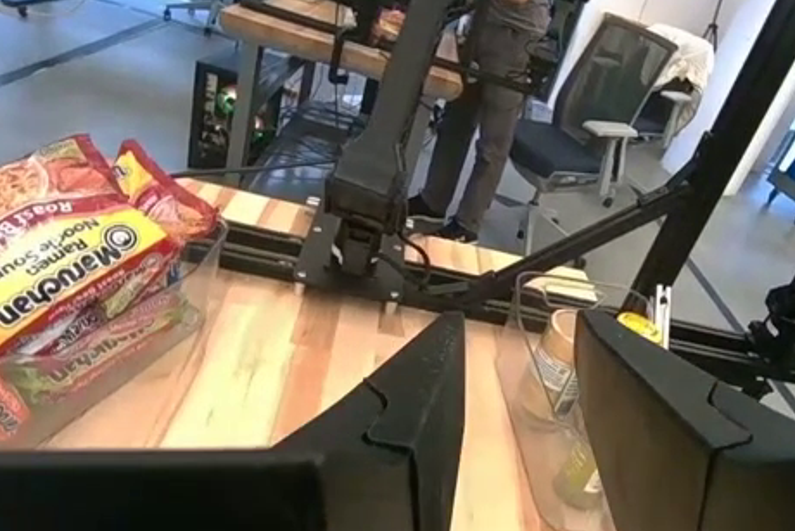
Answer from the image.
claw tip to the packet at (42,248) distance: 402 millimetres.
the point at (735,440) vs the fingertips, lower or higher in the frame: Lower.
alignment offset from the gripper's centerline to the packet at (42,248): Left 304 millimetres / down 77 millimetres.
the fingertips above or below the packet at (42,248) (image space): Below.
